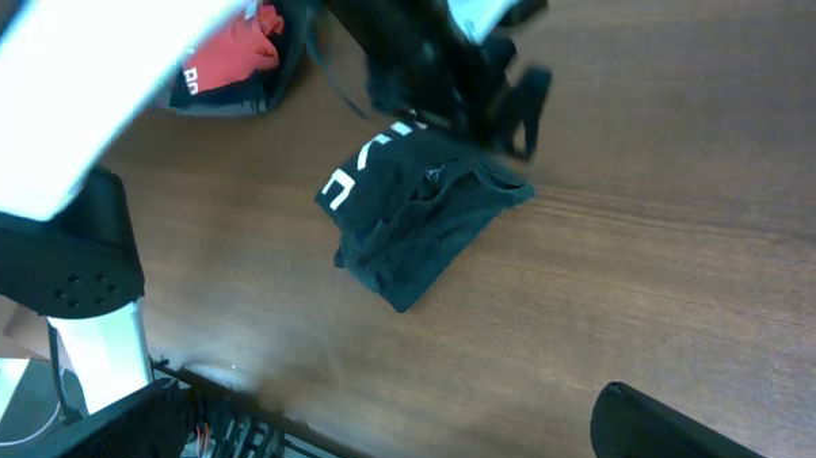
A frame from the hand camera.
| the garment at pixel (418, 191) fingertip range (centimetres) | 43.5 |
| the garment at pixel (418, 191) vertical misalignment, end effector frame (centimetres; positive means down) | 9.0 |
